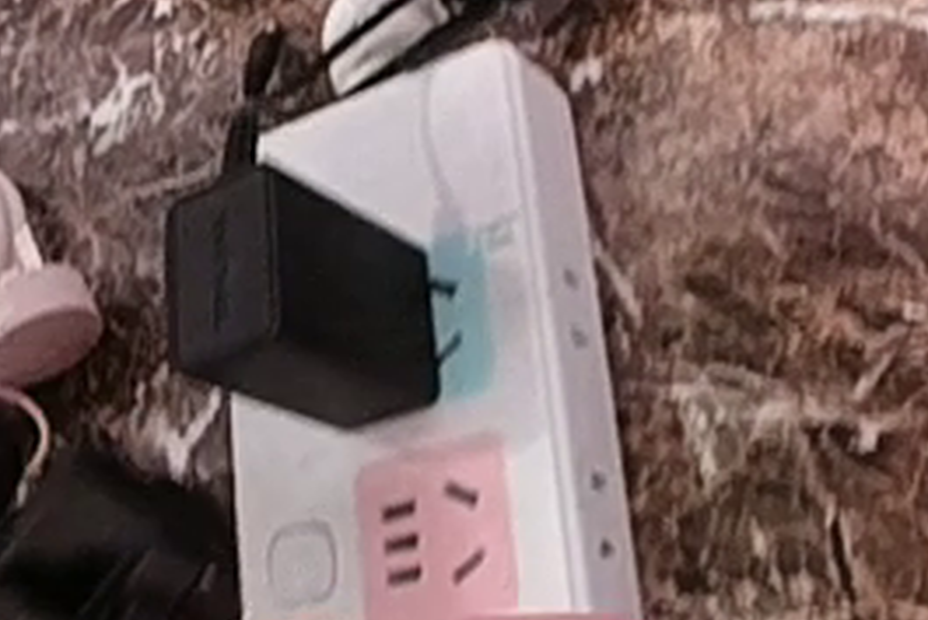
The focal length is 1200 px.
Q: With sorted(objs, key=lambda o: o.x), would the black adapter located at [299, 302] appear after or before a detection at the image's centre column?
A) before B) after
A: A) before
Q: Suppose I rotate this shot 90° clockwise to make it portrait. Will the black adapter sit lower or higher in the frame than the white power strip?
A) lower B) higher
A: B) higher
